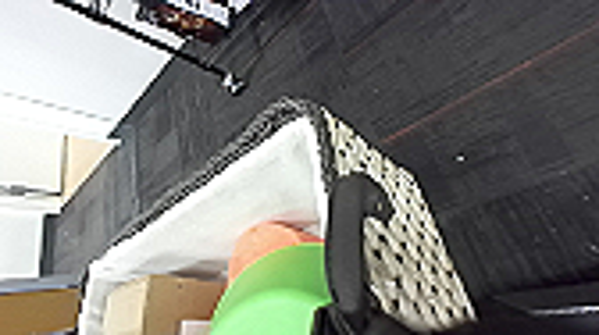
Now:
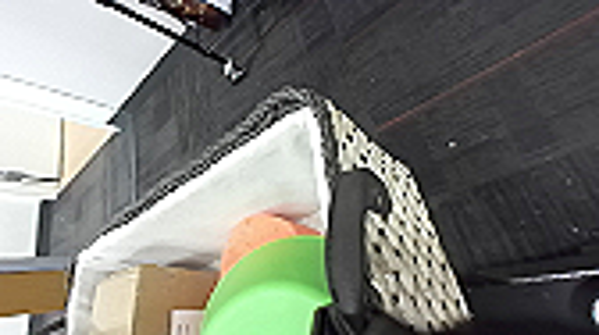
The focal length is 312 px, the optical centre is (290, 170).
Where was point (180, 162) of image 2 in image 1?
[183, 173]
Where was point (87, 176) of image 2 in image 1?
[88, 190]
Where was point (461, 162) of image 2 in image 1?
[470, 176]
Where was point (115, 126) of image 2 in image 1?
[116, 140]
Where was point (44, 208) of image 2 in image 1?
[48, 222]
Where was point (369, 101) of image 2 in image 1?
[373, 112]
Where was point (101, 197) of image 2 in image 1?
[103, 211]
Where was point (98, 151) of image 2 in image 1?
[98, 165]
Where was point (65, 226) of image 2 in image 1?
[69, 240]
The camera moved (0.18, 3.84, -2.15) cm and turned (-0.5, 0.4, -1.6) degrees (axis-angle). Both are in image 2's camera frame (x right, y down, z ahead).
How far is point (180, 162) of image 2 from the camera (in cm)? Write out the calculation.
Match in image 1: (183, 173)
Lens distortion: small
With the camera's turn undone = (183, 173) rotated by (0.5, -0.4, 1.6) degrees = (181, 167)
Disparity in y = 167 - 162 = 5 px, too small to triangulate
Depth by eye ≈ 158.8 cm
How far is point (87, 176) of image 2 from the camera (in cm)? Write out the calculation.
Match in image 1: (88, 190)
Lens distortion: small
With the camera's turn undone = (88, 190) rotated by (0.5, -0.4, 1.6) degrees = (85, 182)
Disparity in y = 182 - 176 = 6 px, too small to triangulate
Depth by eye ≈ 244.8 cm
